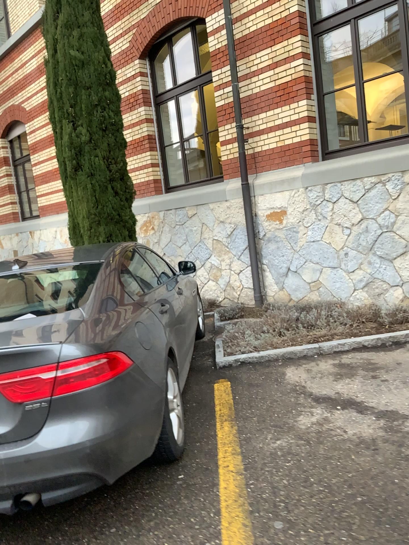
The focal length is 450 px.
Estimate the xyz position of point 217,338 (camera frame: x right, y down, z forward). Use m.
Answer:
(0.14, 0.76, 4.79)

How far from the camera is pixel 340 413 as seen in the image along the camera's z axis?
308cm

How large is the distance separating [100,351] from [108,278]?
1.97 ft

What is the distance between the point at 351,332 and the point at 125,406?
121 inches

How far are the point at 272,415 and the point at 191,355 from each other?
1708mm

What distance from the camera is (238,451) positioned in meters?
2.79

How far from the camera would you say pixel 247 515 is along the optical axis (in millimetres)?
2186

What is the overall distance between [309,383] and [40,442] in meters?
2.29

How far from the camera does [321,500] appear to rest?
7.27ft

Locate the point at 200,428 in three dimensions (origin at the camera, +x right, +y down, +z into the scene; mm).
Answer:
(-23, 1126, 3172)

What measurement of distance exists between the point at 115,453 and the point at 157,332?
29.9 inches

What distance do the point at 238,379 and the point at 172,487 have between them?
164cm

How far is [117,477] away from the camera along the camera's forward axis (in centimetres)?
249

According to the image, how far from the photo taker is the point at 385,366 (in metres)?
3.75

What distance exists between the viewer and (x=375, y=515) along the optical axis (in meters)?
2.05

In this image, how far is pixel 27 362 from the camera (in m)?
2.06

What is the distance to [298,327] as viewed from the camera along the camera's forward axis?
4773 millimetres

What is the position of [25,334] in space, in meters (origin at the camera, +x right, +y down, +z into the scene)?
(-0.89, 0.34, 2.27)
